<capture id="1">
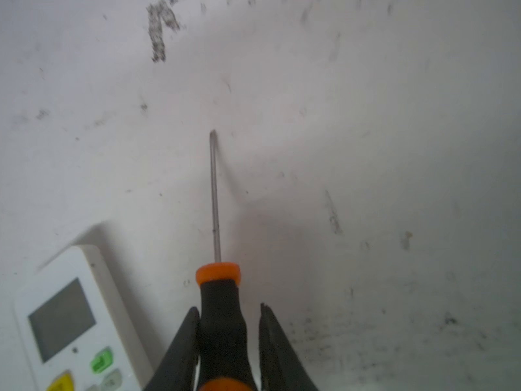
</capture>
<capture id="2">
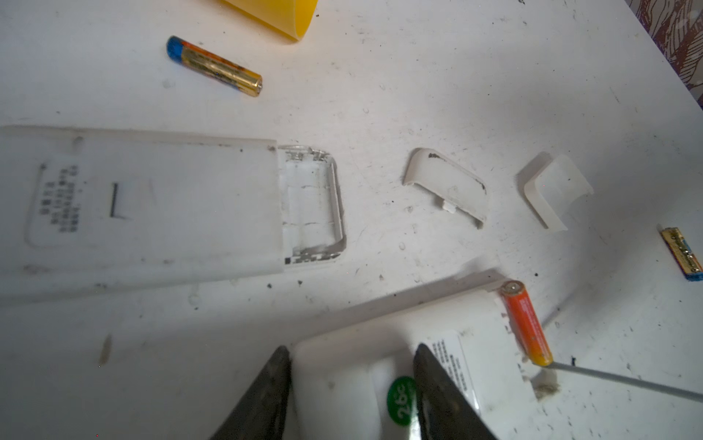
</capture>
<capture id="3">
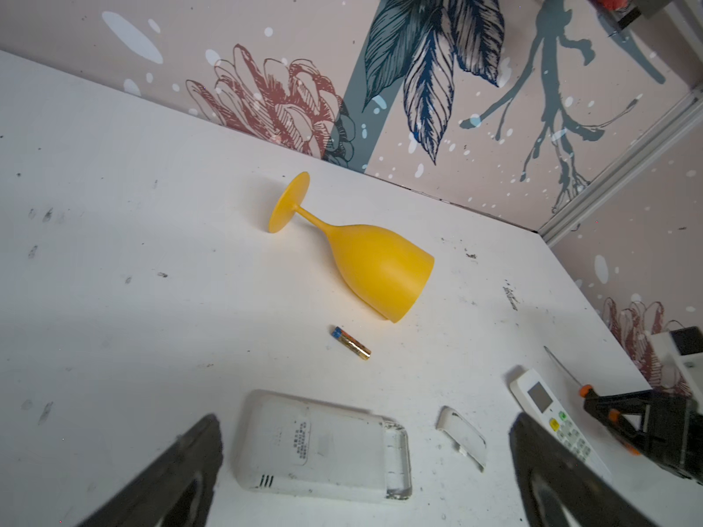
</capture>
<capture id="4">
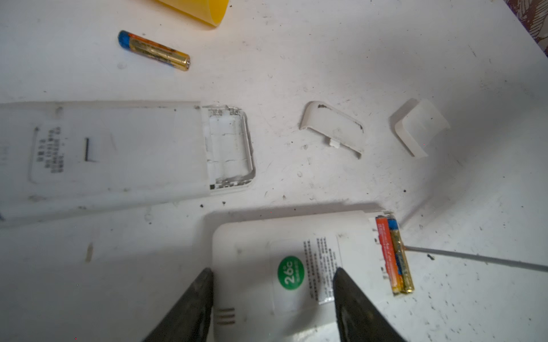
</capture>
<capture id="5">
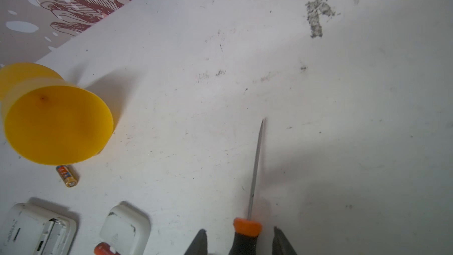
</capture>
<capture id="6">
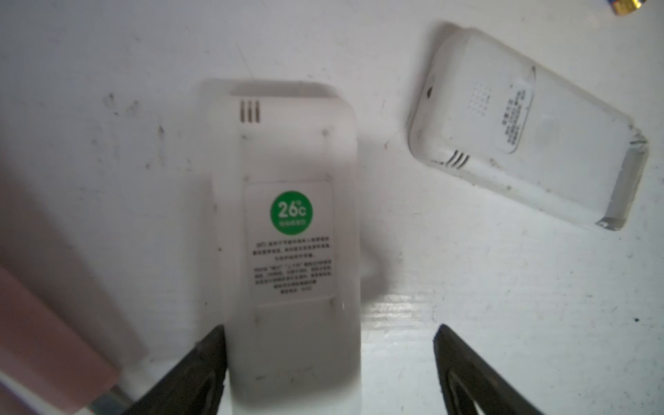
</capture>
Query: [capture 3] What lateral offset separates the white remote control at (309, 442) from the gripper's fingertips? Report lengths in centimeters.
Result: Left by 3.8 centimetres
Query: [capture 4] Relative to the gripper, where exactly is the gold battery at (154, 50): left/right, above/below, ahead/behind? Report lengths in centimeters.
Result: Left by 7.6 centimetres, up by 9.5 centimetres and forward by 8.4 centimetres
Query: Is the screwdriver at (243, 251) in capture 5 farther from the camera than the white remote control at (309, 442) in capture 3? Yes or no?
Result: No
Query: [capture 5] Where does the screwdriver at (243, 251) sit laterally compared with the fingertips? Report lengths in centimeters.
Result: Right by 0.3 centimetres
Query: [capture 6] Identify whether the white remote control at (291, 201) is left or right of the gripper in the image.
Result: Left
